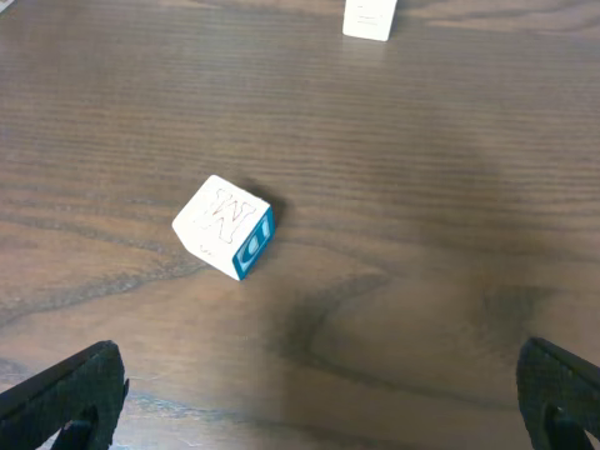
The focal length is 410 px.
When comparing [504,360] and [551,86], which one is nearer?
[504,360]

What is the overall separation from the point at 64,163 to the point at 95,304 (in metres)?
0.081

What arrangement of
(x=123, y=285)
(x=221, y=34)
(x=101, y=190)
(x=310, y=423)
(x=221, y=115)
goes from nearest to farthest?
(x=310, y=423)
(x=123, y=285)
(x=101, y=190)
(x=221, y=115)
(x=221, y=34)

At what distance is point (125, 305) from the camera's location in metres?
0.180

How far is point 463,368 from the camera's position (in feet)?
0.549

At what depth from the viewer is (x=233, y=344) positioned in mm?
173

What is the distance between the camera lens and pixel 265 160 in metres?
0.214

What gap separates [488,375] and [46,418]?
0.516ft

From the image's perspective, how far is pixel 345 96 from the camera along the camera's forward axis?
0.766 feet

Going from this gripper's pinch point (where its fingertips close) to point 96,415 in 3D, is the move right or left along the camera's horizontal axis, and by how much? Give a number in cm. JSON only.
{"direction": "left", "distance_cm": 4.6}

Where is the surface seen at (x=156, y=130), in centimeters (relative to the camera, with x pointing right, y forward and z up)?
(-7.8, 22.3, 5.1)

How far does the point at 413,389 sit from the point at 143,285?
125 mm

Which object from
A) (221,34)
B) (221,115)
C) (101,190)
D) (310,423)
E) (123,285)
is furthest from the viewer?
(221,34)

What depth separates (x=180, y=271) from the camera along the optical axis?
0.187 m

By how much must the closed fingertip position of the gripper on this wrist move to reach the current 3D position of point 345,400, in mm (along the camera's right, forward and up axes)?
(15, 68, -36)

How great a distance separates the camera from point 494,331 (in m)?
0.174

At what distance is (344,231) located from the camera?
0.196 meters

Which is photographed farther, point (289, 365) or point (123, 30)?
point (123, 30)

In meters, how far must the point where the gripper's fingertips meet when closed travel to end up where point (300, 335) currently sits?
0.080

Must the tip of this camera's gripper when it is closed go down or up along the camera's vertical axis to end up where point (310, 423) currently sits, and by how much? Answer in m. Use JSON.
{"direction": "down", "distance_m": 0.043}

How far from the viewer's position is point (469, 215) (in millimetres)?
199

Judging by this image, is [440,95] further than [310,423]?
Yes

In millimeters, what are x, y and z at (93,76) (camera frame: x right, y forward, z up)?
(-121, 240, 87)

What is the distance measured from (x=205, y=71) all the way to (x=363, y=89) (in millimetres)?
94

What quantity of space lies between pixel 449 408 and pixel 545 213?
0.109 m

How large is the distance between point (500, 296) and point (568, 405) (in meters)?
0.116

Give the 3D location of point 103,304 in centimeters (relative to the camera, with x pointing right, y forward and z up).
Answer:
(-8.6, 18.0, -3.5)
